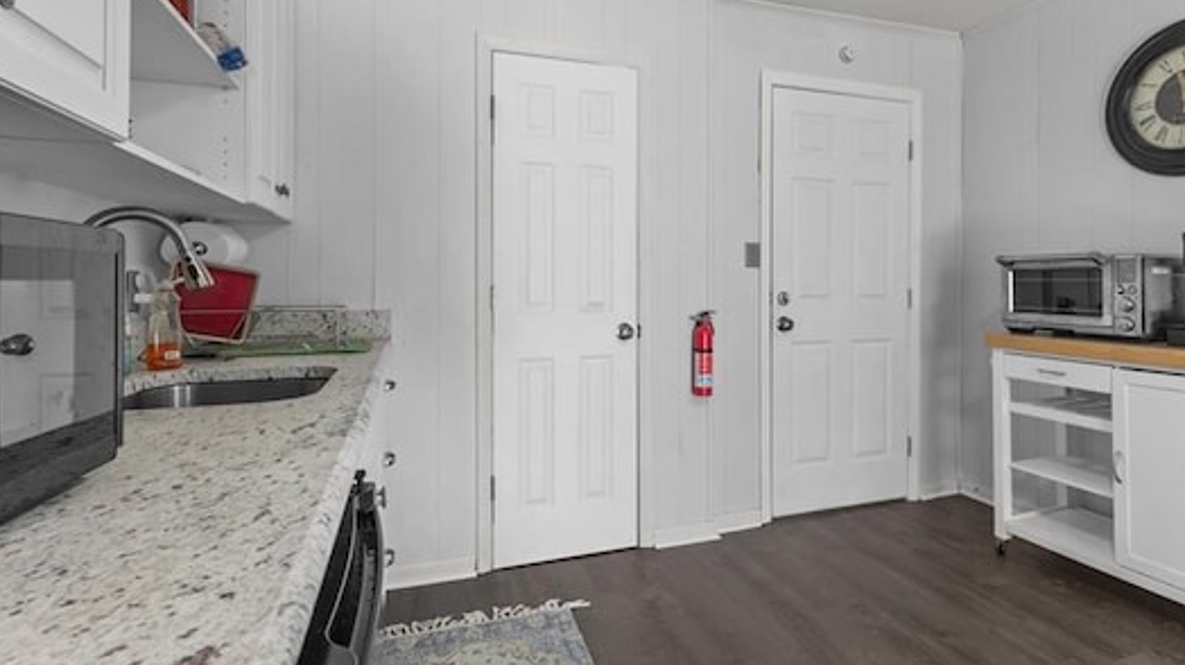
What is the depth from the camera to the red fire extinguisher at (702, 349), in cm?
285.5
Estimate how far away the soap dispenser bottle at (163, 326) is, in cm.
159.4
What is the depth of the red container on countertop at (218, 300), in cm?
192.1
